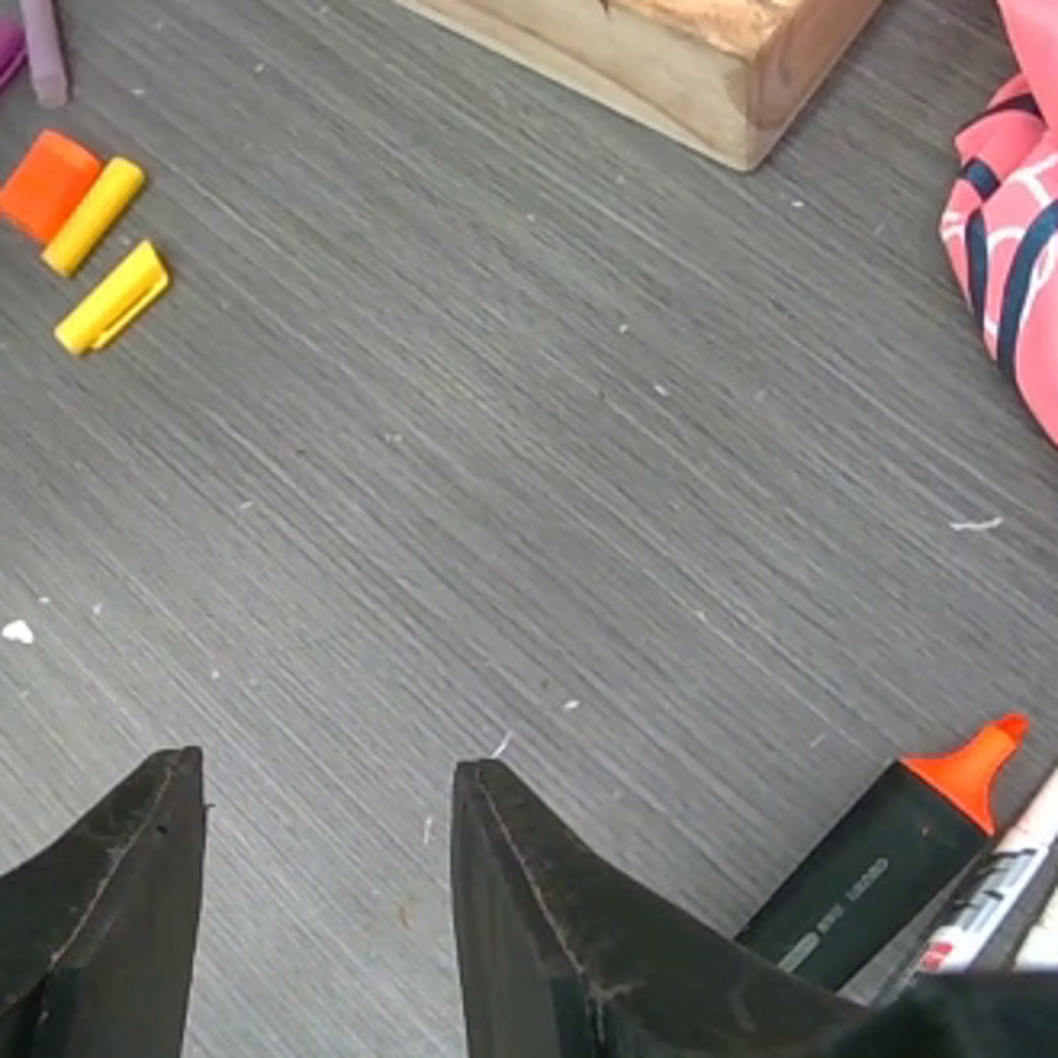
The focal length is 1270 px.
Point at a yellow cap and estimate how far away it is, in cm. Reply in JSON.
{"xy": [143, 278], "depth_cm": 39.3}
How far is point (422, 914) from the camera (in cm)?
33.9
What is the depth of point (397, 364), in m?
0.373
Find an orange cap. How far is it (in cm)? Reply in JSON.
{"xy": [56, 168], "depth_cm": 40.6}
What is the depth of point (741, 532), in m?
0.335
